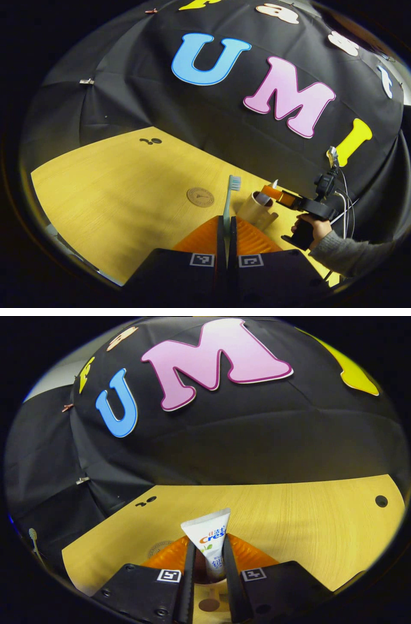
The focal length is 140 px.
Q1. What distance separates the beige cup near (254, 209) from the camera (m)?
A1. From the lens, the beige cup near (254, 209) is about 0.346m away.

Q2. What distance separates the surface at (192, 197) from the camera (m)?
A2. From the lens, the surface at (192, 197) is about 0.403m away.

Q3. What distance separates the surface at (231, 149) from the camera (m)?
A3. From the lens, the surface at (231, 149) is about 0.658m away.

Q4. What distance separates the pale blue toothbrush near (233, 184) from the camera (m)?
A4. From the lens, the pale blue toothbrush near (233, 184) is about 0.167m away.

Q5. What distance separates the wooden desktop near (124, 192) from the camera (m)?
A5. From the lens, the wooden desktop near (124, 192) is about 0.316m away.

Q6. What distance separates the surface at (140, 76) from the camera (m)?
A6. From the lens, the surface at (140, 76) is about 0.570m away.

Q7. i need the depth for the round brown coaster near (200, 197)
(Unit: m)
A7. The depth of the round brown coaster near (200, 197) is 0.415m.

